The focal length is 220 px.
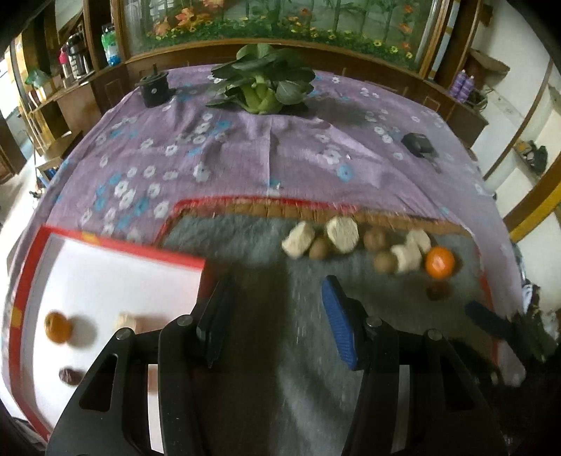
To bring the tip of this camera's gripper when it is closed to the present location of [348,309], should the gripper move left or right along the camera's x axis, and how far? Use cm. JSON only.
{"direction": "right", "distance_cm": 3.1}

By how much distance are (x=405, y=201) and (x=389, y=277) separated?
110mm

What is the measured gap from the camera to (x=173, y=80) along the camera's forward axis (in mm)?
397

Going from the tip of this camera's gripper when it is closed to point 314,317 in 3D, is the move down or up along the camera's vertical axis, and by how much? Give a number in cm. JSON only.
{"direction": "down", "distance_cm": 3.6}

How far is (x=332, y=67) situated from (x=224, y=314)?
129.4 centimetres

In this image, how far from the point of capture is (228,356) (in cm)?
13.8

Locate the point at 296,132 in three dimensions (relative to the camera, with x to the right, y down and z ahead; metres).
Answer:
(0.026, -0.137, 0.286)

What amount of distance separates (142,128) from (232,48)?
3.081 feet

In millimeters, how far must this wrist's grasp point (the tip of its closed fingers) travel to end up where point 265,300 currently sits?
42

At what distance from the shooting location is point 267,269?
17.9 centimetres

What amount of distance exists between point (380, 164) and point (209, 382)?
0.295 m

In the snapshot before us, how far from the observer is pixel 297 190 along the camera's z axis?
0.227 m

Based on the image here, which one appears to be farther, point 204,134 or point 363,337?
point 204,134

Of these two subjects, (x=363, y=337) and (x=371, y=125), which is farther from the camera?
(x=371, y=125)

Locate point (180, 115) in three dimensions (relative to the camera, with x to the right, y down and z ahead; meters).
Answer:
(-0.166, -0.194, 0.306)

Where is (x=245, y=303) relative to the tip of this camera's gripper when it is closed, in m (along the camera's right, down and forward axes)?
(-0.025, 0.024, 0.031)

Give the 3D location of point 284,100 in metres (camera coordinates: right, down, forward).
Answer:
(0.009, -0.181, 0.266)

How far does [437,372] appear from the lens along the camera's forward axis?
0.046m

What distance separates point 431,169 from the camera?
29.2 cm

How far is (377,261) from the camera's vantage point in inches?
6.92

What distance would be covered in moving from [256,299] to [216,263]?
1.82 inches

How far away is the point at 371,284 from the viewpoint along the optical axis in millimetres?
180

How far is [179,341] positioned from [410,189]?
283 mm

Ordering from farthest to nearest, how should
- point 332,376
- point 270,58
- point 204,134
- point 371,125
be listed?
point 371,125 → point 204,134 → point 270,58 → point 332,376

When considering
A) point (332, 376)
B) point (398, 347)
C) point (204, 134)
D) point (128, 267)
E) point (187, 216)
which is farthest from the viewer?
point (204, 134)

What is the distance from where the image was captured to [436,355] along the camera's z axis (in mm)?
53
